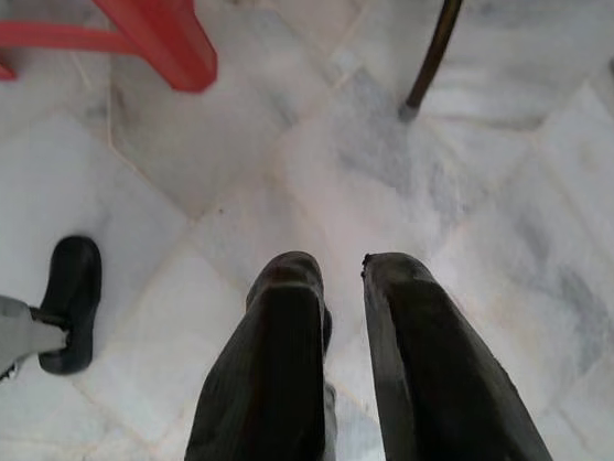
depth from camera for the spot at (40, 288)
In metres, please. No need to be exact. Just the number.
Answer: 0.65
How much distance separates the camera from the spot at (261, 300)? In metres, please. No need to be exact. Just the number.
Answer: 0.07
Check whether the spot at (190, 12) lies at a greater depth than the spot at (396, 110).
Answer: no
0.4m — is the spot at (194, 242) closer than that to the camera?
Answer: no
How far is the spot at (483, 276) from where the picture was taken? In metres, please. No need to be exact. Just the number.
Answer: 0.63
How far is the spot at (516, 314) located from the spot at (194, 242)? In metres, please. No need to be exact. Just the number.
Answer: 0.48
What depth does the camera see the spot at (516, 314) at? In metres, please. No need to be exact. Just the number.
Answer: 0.63
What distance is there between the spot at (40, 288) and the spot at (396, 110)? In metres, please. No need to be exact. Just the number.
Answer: 0.57
